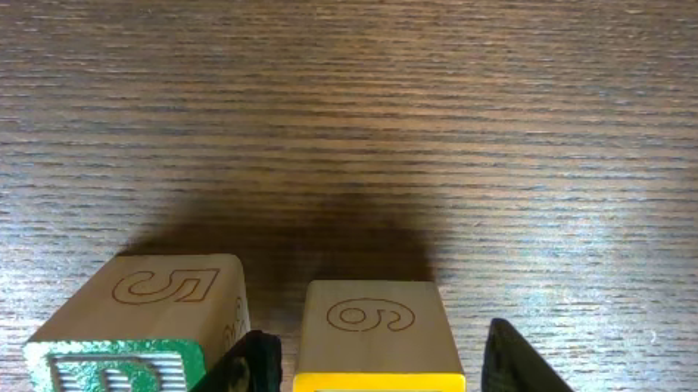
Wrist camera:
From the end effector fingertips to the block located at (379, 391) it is 1.4 cm.
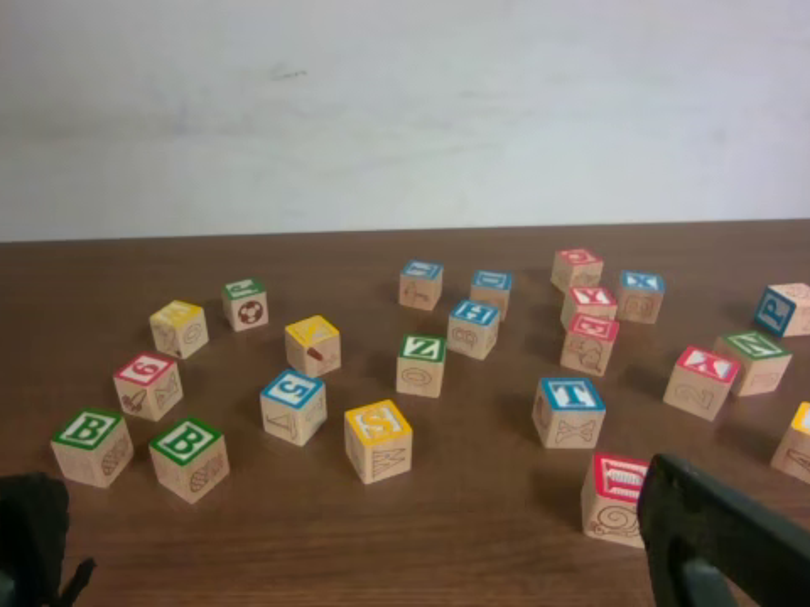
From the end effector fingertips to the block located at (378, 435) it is 21.1 cm.
